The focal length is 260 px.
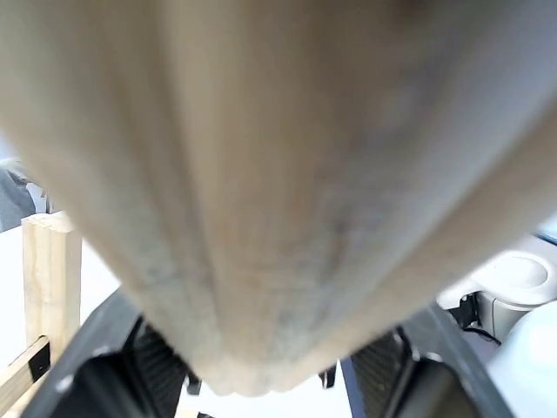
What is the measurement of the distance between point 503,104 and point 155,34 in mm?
73

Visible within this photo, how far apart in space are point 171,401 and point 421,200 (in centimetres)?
7.7

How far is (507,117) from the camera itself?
5.3cm

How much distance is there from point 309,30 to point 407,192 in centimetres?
3.6

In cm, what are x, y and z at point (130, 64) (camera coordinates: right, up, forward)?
(-3.2, 3.4, 5.7)

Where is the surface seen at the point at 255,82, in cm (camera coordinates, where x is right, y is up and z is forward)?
(-0.4, 2.6, 4.9)

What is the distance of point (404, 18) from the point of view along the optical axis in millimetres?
52

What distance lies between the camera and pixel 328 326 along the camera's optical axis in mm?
57

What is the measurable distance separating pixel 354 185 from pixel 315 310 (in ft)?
0.087

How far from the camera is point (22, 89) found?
7.2cm

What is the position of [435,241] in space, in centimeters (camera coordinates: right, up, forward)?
(3.1, -0.4, 5.2)

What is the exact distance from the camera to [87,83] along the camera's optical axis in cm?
6.1

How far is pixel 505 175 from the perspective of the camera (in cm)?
5.3

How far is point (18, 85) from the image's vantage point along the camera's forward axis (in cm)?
7.3

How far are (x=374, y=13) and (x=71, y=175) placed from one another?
7.4cm

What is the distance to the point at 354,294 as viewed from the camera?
0.053 metres

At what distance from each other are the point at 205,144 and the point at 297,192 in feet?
0.063

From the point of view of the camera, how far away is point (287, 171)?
1.83 inches
